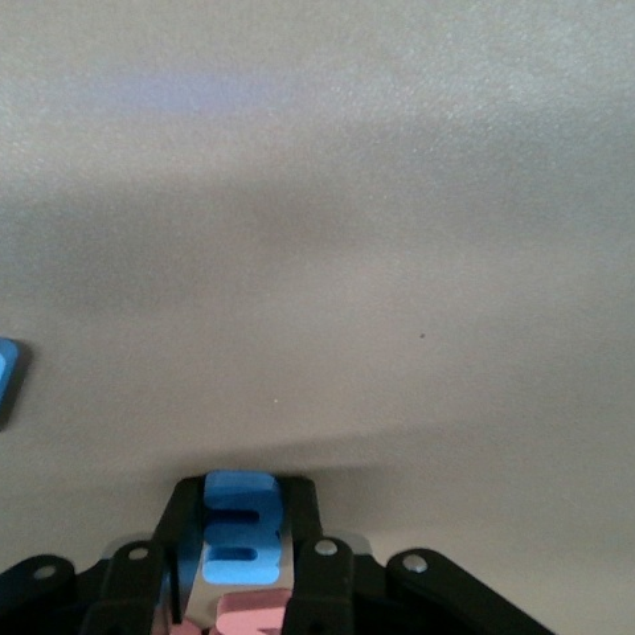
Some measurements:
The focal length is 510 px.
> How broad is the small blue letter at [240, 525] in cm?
2
